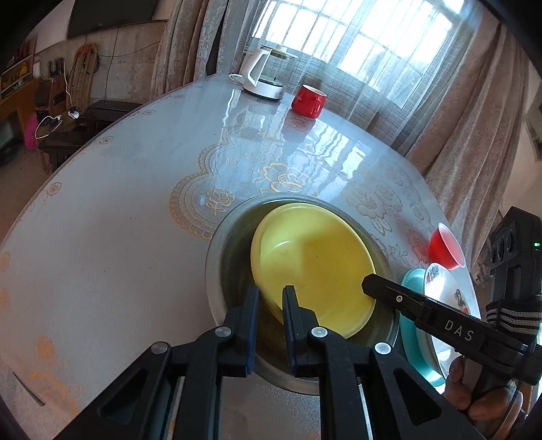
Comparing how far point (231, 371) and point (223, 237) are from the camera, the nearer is point (231, 371).
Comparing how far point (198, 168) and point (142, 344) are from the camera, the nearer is point (142, 344).
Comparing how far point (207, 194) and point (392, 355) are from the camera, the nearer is point (392, 355).
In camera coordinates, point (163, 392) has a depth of 4.9 cm.
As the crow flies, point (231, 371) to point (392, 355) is 6.2 cm.
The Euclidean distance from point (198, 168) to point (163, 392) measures 26.2 cm.
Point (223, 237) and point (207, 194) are 11.1 cm apart.
